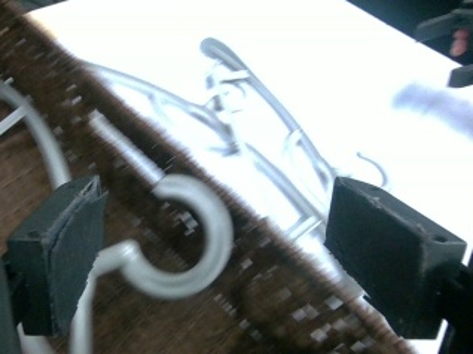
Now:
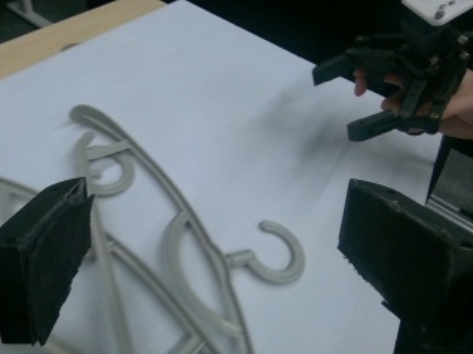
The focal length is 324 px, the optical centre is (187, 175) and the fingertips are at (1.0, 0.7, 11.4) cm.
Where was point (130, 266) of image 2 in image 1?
[259, 164]
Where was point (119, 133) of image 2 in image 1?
[240, 63]
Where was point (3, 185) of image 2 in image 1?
[156, 91]
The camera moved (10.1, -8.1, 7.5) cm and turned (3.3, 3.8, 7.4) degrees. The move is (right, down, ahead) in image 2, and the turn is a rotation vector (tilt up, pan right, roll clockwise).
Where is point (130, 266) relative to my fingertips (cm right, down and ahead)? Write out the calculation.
Same point in image 1: (259, 164)
Lens distortion: small
Without the rotation = (259, 164) rotated by (-3.3, -3.8, -7.4) degrees = (236, 175)
Parallax in x = 236 - 130 = 106 px
Pixels from centre = 236 - 187 = 49 px
Depth = (focal length · move right - pixels from centre · move ahead) / parallax = (324 · 10.1 - 49 · 7.5) / 106 = (3272.4 - 367.5) / 106 = 2904.9 / 106 = 27.4 cm
Right of the camera = (x - centre x) · depth / focal length = (130 - 187) · 27.4 / 324 = -4.8 cm
Down from the camera = (y - centre y) · depth / focal length = (266 - 175) · 27.4 / 324 = 7.7 cm
From the fingertips = (right, down, depth) - fingertips = (-4.8, 7.7, 27.4) - (1.0, 0.7, 11.4) = (-5.8, 7.0, 16.0) cm
Between the fingers? no
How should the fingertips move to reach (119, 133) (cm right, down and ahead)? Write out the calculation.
Same point in image 1: (240, 63)
Lens distortion: small
Without the rotation = (240, 63) rotated by (-3.3, -3.8, -7.4) degrees = (204, 80)
Parallax in x = 204 - 119 = 85 px
Pixels from centre = 204 - 187 = 17 px
Depth = (focal length · move right - pixels from centre · move ahead) / parallax = (324 · 10.1 - 17 · 7.5) / 85 = (3272.4 - 127.5) / 85 = 3144.9 / 85 = 37.0 cm
Right of the camera = (x - centre x) · depth / focal length = (119 - 187) · 37.0 / 324 = -7.8 cm
Down from the camera = (y - centre y) · depth / focal length = (133 - 175) · 37.0 / 324 = -4.8 cm
From the fingertips = (right, down, depth) - fingertips = (-7.8, -4.8, 37.0) - (1.0, 0.7, 11.4) = (-8.8, -5.5, 25.6) cm
Between the fingers? no
